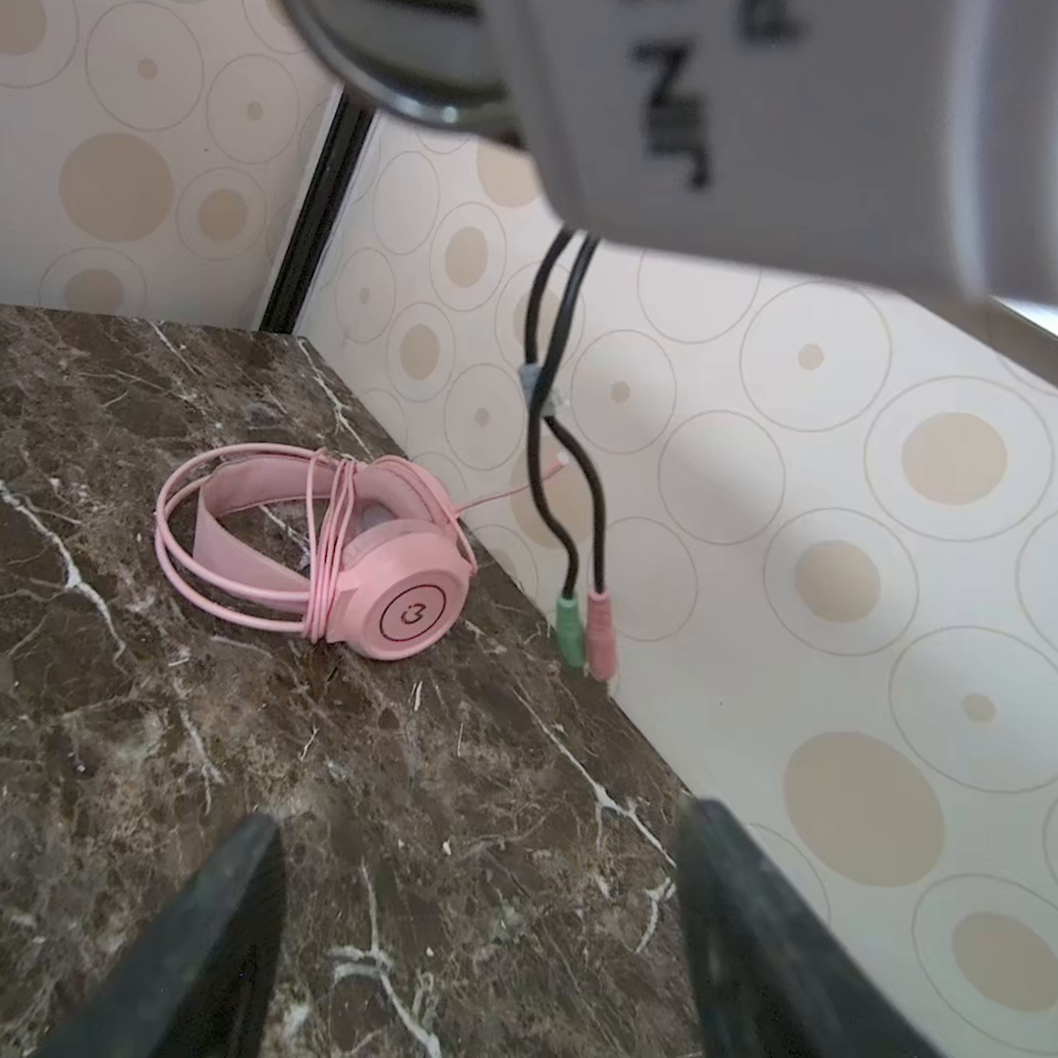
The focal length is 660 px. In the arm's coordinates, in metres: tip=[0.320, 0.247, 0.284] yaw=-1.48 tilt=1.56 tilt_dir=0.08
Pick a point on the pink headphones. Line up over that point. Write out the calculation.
Pink headphones: at (381, 588)
Going straight down, the gripper lands: below the image
Offset right in the image ≈ 0.037 m
Offset up in the image ≈ 0.294 m
Image right, in the arm's axes = (cos(yaw), sin(yaw)) = (cos(-1.48), sin(-1.48)) = (0.091, -0.996)
Image up, in the arm's axes = (-sin(yaw), cos(yaw)) = (0.996, 0.091)
Move = offset right × image right + offset up × image up = 0.037 × (0.091, -0.996) + 0.294 × (0.996, 0.091) = (0.296, -0.010) m
Target = tip + move = (0.320, 0.247) + (0.296, -0.010) = (0.616, 0.237) m
Length of the move = √(0.296² + (-0.010)²) = 0.296 m
Already lined up (within 0.02 m)? 0.296 ≥ 0.02, so no
